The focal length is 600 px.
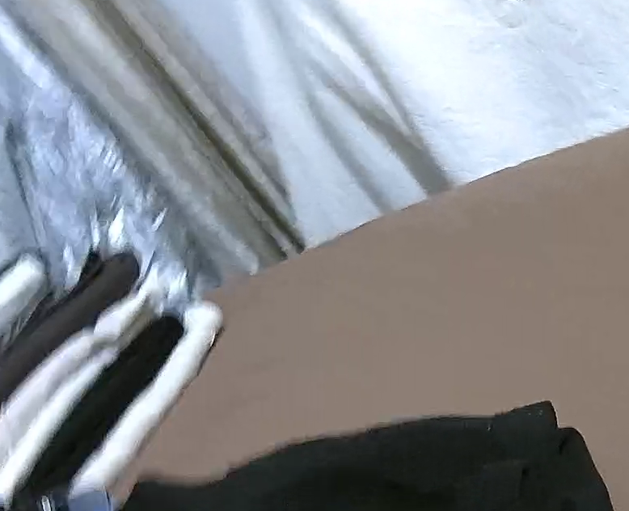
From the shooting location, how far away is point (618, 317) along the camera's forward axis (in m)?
0.304

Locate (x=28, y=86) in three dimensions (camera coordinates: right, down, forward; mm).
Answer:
(-677, -433, 1279)

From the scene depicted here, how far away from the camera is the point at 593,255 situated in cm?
37.9

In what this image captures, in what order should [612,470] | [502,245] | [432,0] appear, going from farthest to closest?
[432,0], [502,245], [612,470]

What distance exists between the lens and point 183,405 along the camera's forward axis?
652 millimetres

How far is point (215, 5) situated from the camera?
137.4 cm

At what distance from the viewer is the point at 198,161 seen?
1.388 meters

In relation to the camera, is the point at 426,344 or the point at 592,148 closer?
the point at 426,344

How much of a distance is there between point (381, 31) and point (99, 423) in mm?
599

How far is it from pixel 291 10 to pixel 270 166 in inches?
22.25

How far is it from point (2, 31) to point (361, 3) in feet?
3.166

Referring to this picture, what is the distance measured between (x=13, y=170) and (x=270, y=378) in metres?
1.021

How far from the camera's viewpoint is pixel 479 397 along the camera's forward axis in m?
0.324

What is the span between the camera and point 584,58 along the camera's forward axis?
638 millimetres

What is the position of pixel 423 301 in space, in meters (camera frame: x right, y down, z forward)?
(0.088, 0.037, 0.484)

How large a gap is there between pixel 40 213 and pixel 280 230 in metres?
0.580

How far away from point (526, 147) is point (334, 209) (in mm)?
415

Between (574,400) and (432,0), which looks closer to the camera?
(574,400)

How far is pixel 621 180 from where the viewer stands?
0.446m

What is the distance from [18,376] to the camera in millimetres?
604

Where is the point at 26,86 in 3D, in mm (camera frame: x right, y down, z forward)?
(-683, -433, 1277)

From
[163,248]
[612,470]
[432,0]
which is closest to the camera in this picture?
[612,470]

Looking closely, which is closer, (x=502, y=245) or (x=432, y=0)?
(x=502, y=245)
